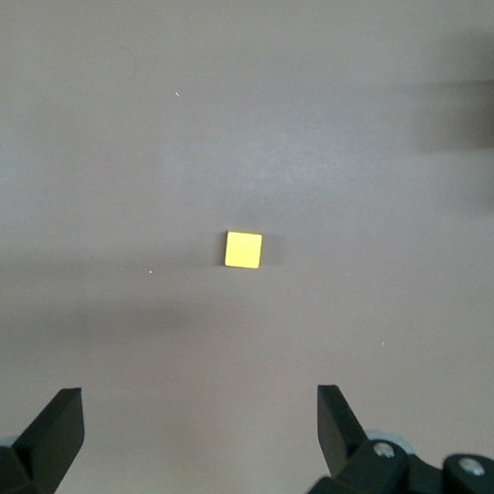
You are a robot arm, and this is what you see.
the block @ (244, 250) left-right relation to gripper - Right.
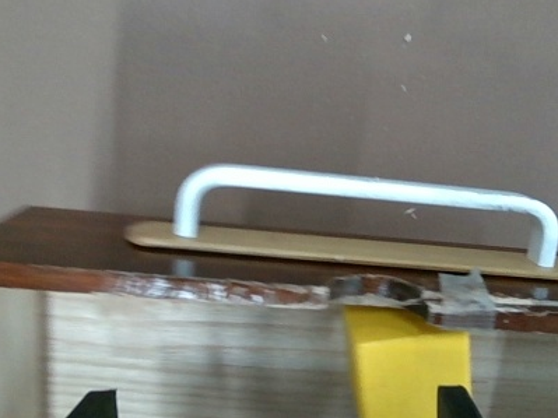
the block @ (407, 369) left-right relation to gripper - Right.
